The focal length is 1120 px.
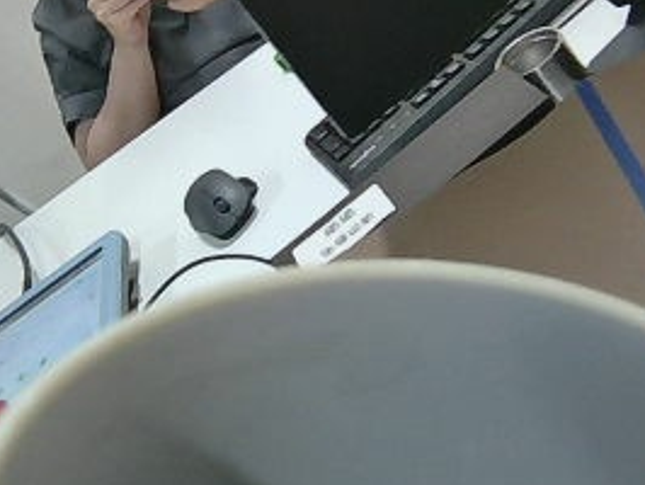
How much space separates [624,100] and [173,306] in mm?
542

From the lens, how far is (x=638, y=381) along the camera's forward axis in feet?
0.431

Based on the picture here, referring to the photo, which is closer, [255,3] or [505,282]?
[505,282]

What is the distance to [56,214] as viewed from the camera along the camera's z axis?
1.417 m

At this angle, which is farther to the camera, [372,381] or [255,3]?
[255,3]

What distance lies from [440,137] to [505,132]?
0.204ft

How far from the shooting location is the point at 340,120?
28.89 inches

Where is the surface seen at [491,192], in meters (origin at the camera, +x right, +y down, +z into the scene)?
(0.098, -0.029, 0.657)

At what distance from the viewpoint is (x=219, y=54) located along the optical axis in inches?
59.51

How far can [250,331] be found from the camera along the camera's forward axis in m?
0.141

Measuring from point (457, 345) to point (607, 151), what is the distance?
19.41 inches

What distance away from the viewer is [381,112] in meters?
0.740

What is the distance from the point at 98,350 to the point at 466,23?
644 millimetres

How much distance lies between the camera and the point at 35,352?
1096 millimetres

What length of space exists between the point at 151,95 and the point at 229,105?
254 millimetres

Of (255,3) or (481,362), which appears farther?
(255,3)

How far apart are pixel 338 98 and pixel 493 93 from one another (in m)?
0.139

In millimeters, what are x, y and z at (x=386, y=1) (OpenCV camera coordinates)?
(41, -154, 710)

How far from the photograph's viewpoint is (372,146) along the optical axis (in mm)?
981

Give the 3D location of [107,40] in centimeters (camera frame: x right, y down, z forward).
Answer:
(-29.9, -28.2, 153.8)

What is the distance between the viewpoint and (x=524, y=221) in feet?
2.032
